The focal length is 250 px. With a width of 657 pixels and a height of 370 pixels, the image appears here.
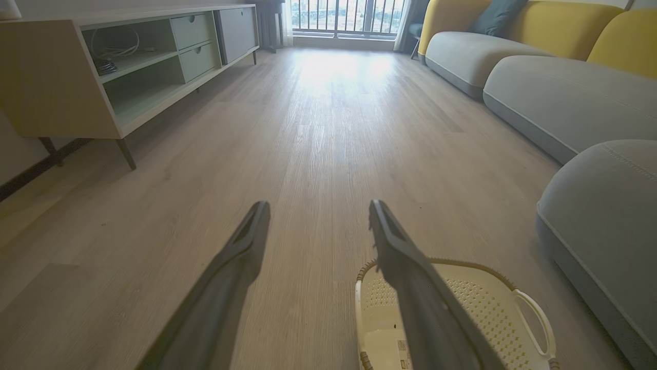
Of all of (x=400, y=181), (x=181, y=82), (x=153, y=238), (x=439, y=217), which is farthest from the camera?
(x=181, y=82)

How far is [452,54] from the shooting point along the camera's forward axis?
201.9cm

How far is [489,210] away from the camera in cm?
84.8

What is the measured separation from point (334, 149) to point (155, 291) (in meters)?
0.833

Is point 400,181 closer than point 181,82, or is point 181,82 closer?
point 400,181

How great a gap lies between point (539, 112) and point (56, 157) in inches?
84.24

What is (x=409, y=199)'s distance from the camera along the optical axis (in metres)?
0.888

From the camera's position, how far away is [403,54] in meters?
3.186

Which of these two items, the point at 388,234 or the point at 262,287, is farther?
the point at 262,287

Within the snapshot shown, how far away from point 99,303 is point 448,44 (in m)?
2.648

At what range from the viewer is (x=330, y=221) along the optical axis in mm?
794

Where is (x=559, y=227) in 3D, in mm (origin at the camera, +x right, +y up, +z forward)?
(575, -120, 596)

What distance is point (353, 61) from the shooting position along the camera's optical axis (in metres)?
2.748

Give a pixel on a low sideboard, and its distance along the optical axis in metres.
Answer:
[123,66], 0.930 metres

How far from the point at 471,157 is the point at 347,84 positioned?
3.962ft

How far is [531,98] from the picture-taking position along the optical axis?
3.998 ft

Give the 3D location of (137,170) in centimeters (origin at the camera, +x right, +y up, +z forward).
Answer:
(-75.1, 3.3, 98.9)

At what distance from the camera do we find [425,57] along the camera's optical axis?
267.8 cm
